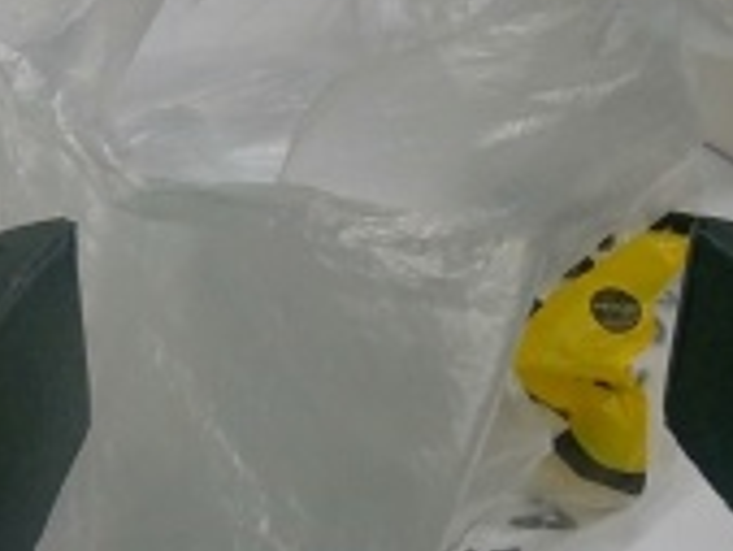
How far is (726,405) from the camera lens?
0.103m

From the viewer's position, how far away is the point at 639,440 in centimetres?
23.1

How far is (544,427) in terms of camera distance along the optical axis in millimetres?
233

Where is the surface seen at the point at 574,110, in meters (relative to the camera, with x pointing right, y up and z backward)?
(0.042, 0.033, -0.195)

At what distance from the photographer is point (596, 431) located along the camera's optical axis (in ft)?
0.751

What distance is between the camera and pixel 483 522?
23.1 centimetres

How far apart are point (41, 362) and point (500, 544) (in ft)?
0.553

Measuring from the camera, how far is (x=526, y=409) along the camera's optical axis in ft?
0.760

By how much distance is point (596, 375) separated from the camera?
222 mm

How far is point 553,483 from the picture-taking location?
0.236m

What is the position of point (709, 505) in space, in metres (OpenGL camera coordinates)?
(0.091, -0.061, -0.252)

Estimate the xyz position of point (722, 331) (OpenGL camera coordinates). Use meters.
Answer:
(0.038, -0.006, -0.103)

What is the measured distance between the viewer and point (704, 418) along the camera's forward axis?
0.106 metres
